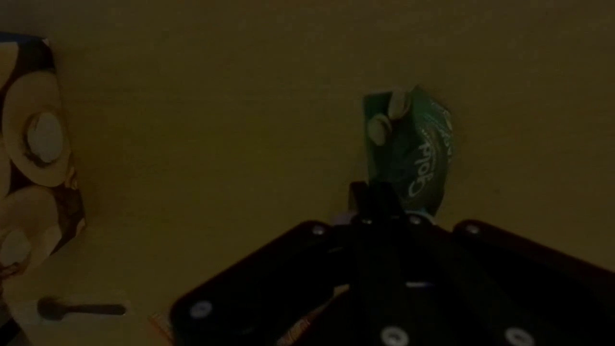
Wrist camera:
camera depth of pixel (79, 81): 345 mm
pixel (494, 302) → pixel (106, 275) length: 483 mm
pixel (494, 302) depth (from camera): 78 mm
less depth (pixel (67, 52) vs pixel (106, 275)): Pixel (67, 52)
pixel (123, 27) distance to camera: 317 mm
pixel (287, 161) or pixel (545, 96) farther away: Pixel (287, 161)
